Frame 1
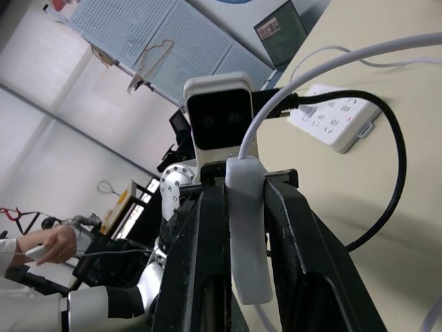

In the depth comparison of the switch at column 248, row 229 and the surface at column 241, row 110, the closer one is the switch at column 248, row 229.
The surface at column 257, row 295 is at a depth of 4.3 inches.
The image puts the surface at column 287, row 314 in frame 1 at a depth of 2.7 inches.
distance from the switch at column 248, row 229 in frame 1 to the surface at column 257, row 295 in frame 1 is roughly 1.1 inches
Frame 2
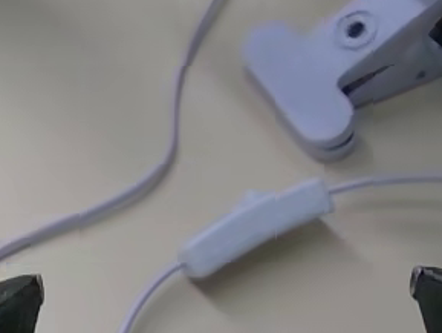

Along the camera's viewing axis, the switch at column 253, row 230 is 8.2 inches out.
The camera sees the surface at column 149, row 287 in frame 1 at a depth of 13.6 inches.
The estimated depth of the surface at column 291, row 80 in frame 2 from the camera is 10.3 inches.
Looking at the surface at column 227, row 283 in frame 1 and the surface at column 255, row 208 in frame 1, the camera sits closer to the surface at column 227, row 283 in frame 1.
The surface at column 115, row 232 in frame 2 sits 8.8 inches from the camera.
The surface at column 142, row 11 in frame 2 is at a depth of 12.5 inches.
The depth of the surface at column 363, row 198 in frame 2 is 9.7 inches.
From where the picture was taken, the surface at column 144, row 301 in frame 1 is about 14.3 inches away.
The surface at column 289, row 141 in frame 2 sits 10.4 inches from the camera.
